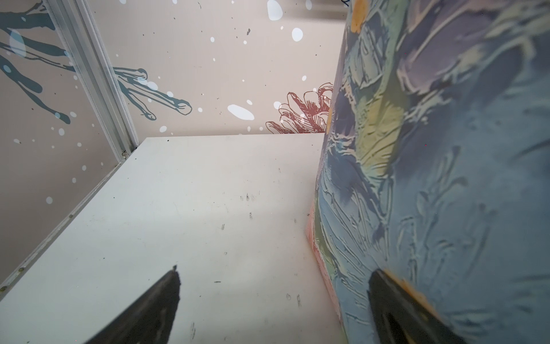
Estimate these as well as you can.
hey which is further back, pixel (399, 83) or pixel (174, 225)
pixel (174, 225)

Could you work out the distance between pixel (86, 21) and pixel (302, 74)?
41.4 centimeters

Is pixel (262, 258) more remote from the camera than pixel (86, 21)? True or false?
false

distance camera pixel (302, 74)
44.7 centimeters

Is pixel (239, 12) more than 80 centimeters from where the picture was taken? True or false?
false

